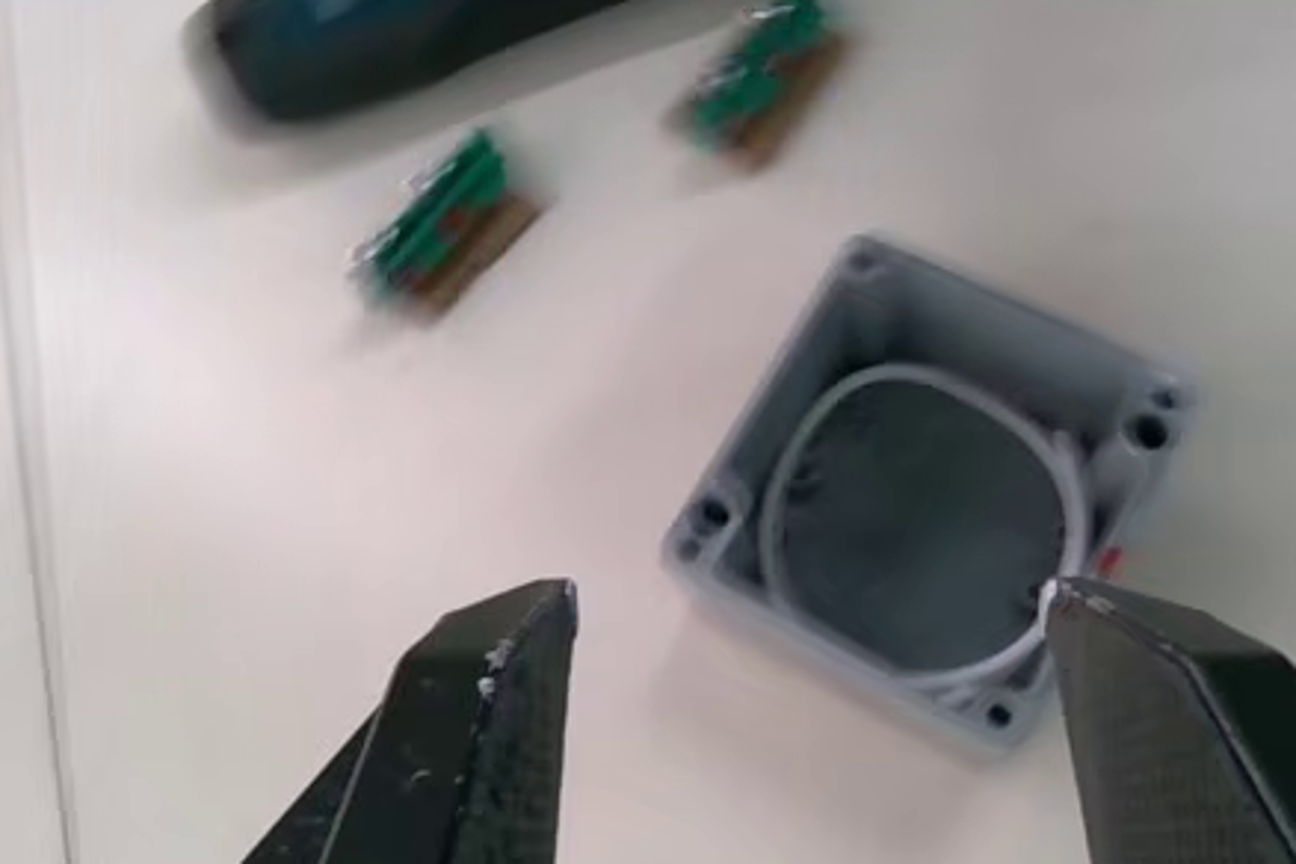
### Guess how far the green terminal block at pixel column 468, row 214 is from the lens. I need it in inches. Digits only.
10.8

### How long is the green terminal block at pixel column 468, row 214 in inches? Digits only.
1.7

### width of the green terminal block at pixel column 468, row 214 in inches? Digits only.
0.9

